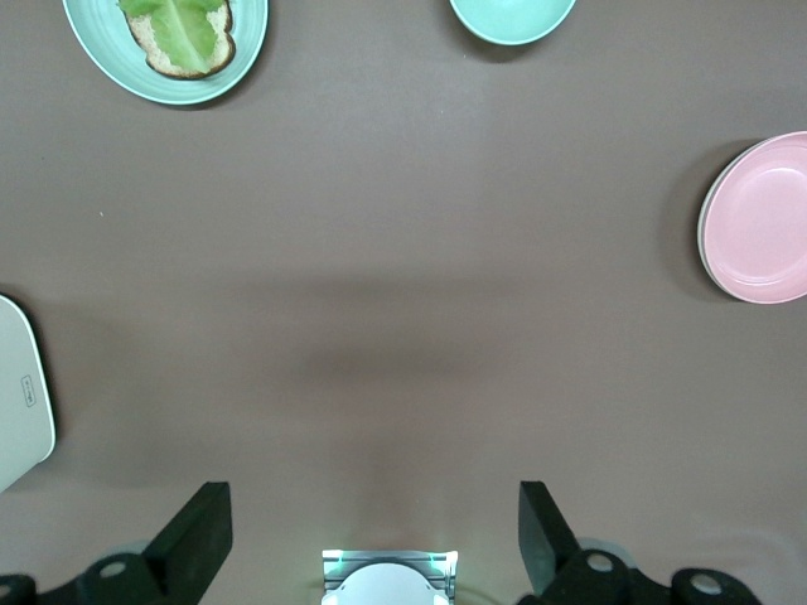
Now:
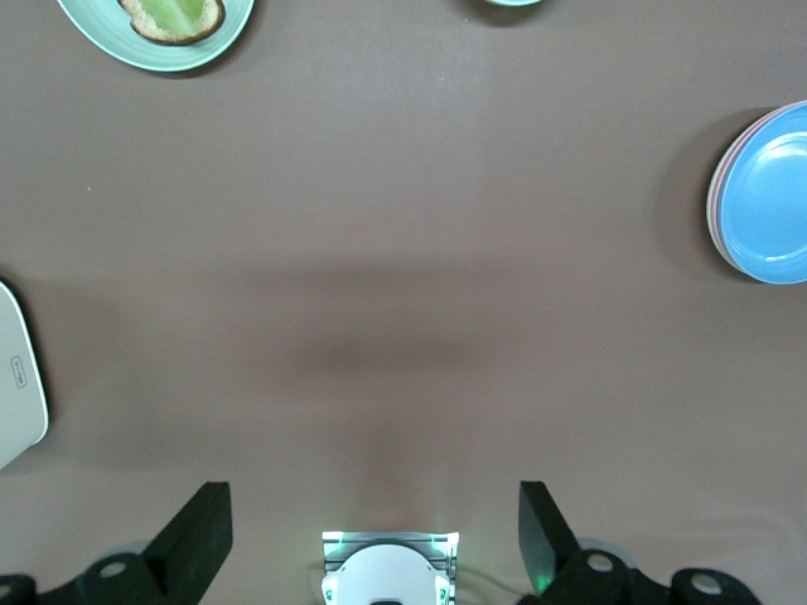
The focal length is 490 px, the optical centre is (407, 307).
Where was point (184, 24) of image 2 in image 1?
[197, 61]
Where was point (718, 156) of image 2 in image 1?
[708, 184]
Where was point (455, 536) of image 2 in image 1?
[454, 555]
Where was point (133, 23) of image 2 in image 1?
[148, 59]
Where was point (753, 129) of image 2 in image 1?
[739, 159]
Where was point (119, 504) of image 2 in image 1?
[122, 522]
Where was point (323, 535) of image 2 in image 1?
[323, 553]
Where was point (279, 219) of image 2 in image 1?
[284, 244]
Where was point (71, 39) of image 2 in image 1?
[89, 74]
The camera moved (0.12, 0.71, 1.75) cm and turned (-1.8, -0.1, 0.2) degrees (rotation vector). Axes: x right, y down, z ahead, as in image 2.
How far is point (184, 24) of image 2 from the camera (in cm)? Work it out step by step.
In image 1: (197, 61)
Lens distortion: small
With the camera's turn undone = (197, 61) rotated by (1.8, 0.1, -0.2) degrees = (194, 42)
Parallax in y = 42 - 24 = 18 px
Pixels from centre = 42 - 307 = -265 px
Depth = (focal length × move down - pixels from centre × move ahead) / parallax = (490 × 0.71 - (-265) × 1.75) / 18 = (347.9 - (-463.75)) / 18 = 811.65 / 18 = 45.1 cm
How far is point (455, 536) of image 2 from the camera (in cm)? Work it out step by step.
In image 1: (454, 555)
Lens distortion: small
With the camera's turn undone = (454, 555) rotated by (1.8, 0.1, -0.2) degrees = (455, 536)
Parallax in x = 455 - 455 = 0 px, too small to triangulate
Depth ≈ 70.4 cm
